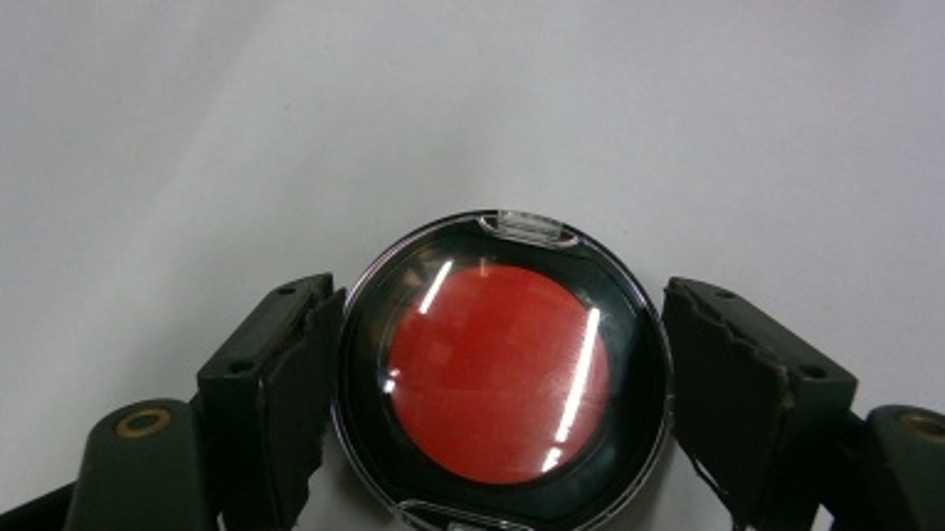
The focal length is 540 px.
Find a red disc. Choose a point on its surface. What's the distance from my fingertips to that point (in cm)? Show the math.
Where the fingertips would meet: at (494, 332), depth ≈ 11.4 cm
Red disc: at (497, 359), depth ≈ 9.7 cm
Forward = object depth − fingertip depth = 9.7 − 11.4 = -1.7 cm
Right of the fingertips ≈ -0.1 cm
Down from the fingertips ≈ 0.4 cm
Total distance = √(forward² + right² + down²) = √((-1.7)² + (-0.1)² + 0.4²) = 1.7 cm
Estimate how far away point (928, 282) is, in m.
0.11
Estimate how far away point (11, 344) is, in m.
0.11
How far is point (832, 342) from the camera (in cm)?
10.7
